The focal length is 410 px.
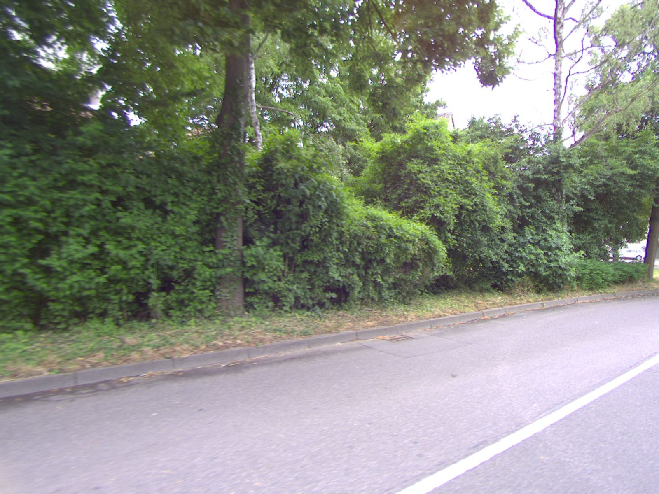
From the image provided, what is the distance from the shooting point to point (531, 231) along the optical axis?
489 inches

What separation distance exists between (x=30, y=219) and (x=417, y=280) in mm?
7375

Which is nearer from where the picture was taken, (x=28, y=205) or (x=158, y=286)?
(x=28, y=205)

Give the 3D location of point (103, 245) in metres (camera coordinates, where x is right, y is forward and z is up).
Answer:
(-3.01, 5.55, 0.01)

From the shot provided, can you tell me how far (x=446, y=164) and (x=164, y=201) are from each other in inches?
273

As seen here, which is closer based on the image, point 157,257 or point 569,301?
point 157,257

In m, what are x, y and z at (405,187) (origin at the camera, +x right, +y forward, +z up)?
(1.96, 10.39, 1.49)

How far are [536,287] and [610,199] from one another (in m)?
5.82

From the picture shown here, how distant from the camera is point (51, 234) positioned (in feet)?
18.7

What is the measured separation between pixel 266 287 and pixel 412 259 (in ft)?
12.0

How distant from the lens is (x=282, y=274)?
7.46 meters

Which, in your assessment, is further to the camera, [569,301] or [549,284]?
[549,284]

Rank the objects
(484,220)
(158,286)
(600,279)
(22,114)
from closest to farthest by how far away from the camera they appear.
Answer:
1. (22,114)
2. (158,286)
3. (484,220)
4. (600,279)

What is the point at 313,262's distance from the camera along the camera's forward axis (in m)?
7.94

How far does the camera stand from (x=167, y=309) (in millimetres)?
6282

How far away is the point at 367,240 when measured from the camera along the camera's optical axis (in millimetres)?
8033

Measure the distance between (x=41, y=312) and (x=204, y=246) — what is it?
2269mm

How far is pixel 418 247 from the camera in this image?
29.7ft

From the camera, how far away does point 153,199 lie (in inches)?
235

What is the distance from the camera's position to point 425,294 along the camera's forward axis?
1048 cm

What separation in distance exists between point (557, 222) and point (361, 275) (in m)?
8.41

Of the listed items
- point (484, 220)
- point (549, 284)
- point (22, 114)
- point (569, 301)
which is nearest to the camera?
point (22, 114)

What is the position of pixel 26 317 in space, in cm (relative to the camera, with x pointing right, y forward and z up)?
(-432, 596, -97)
